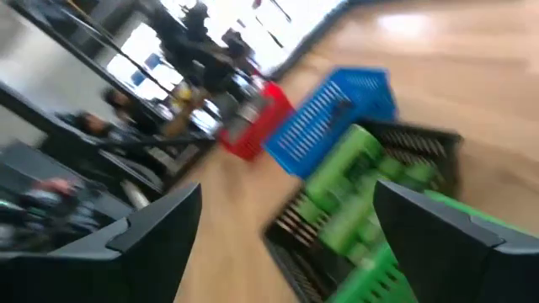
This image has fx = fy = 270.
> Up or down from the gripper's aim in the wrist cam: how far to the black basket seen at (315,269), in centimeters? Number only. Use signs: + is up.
-13.1
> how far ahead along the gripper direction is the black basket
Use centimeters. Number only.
9.9
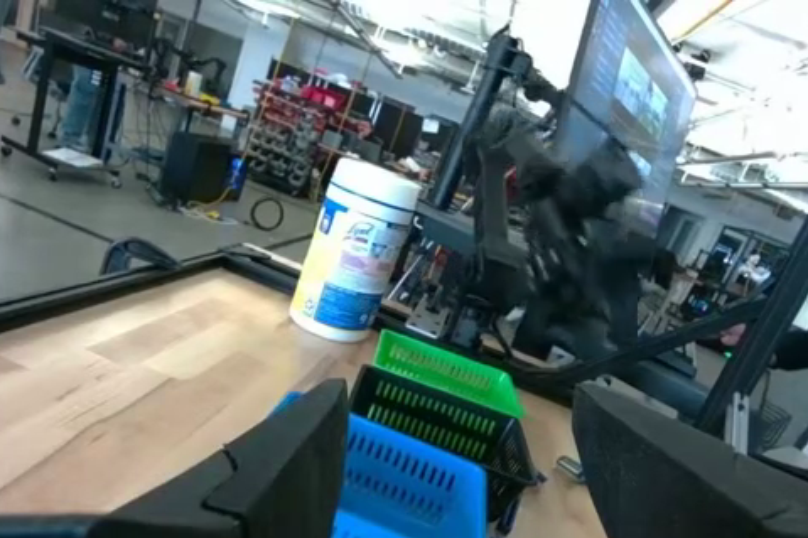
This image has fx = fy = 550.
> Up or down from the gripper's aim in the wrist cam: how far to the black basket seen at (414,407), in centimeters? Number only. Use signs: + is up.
-18.1
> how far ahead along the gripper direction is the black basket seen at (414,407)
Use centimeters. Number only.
31.1
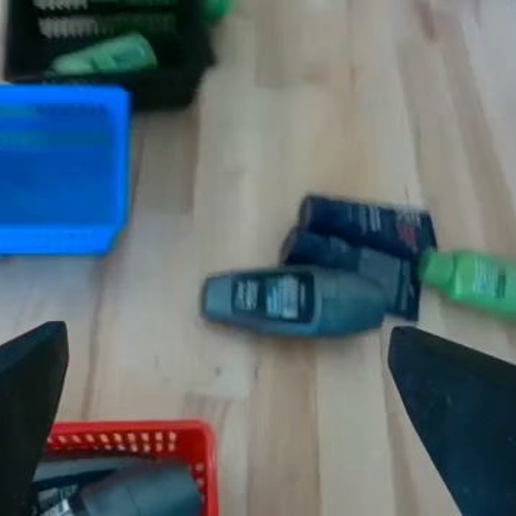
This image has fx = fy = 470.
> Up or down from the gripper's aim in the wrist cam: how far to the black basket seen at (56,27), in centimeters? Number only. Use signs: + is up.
11.0
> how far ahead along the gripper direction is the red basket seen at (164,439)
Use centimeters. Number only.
10.0
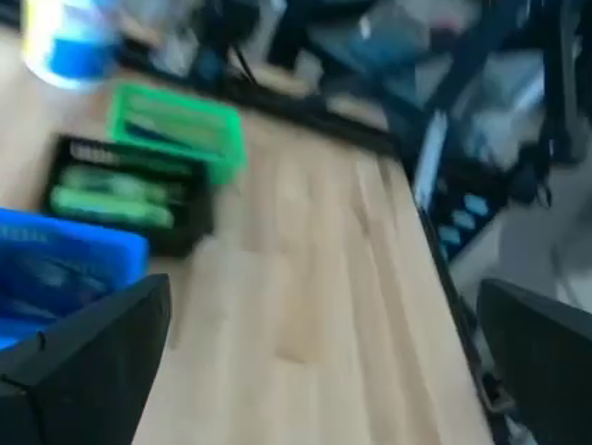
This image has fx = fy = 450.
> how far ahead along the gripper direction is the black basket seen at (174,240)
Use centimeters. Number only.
30.5
